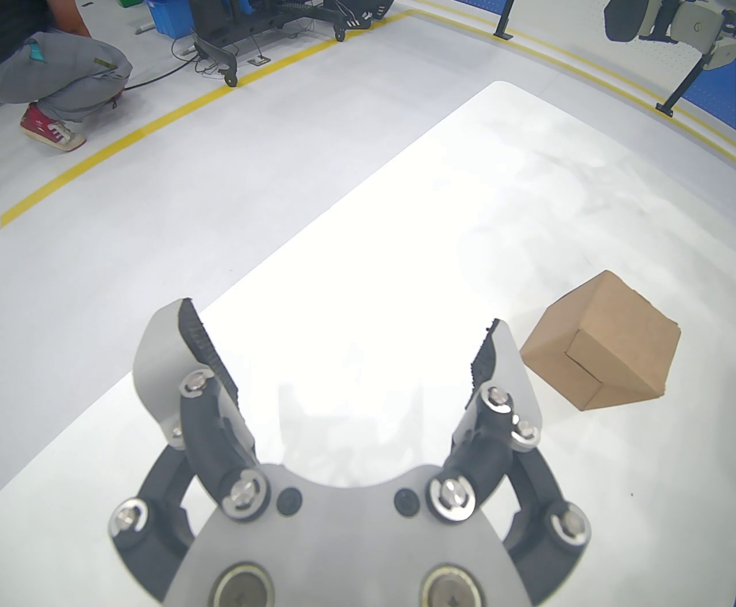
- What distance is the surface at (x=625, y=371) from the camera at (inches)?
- 7.7in
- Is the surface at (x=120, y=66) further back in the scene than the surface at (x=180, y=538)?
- Yes
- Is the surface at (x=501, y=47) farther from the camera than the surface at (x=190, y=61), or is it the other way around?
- The surface at (x=501, y=47)
